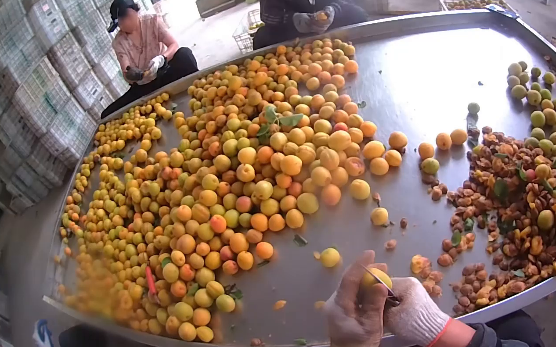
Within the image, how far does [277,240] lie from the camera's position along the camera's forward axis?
1.905 feet

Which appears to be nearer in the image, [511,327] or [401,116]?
[511,327]

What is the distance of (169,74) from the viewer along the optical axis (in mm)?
1530

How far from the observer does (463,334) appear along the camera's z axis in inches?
9.09

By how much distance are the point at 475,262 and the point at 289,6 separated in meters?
1.16

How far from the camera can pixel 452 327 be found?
0.25 metres

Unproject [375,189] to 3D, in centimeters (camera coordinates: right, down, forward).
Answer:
(21.6, 3.6, 57.5)

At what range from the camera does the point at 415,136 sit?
1.951ft

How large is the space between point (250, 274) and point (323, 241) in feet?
0.58

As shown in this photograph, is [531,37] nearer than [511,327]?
No

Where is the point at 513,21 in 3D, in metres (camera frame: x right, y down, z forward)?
(0.961, -0.663, 0.678)

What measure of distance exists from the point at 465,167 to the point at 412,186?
136 millimetres

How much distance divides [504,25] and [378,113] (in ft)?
2.66

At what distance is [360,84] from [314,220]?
47.0 cm

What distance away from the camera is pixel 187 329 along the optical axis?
477 millimetres

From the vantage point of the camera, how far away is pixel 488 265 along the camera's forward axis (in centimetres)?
37.0

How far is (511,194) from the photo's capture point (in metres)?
0.40

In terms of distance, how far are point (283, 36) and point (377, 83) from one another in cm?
49.1

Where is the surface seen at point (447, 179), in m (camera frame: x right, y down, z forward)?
(0.363, 0.018, 0.502)

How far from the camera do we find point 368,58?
0.85 m
